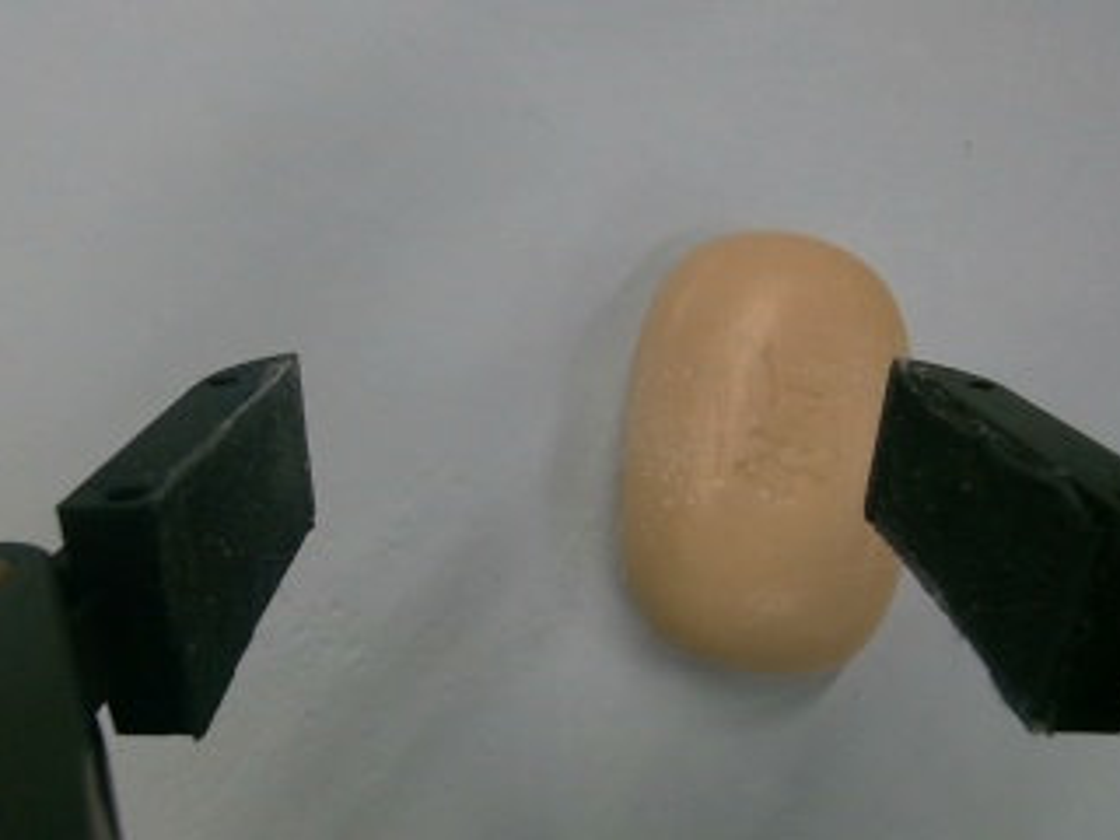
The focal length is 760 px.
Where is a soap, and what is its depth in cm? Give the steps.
Location: (764, 453)
Opposite edges: (751, 669), (771, 232)
Span in pixels = sqrt((771 - 751)^2 + (669 - 232)^2) = 437 px
Real span: about 9.2 cm
Distance = focal length * real span / span in pixels = 760 * 9.2 / 437 = 16.0 cm
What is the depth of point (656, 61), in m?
0.202
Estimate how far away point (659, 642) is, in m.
0.161
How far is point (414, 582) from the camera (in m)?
0.165
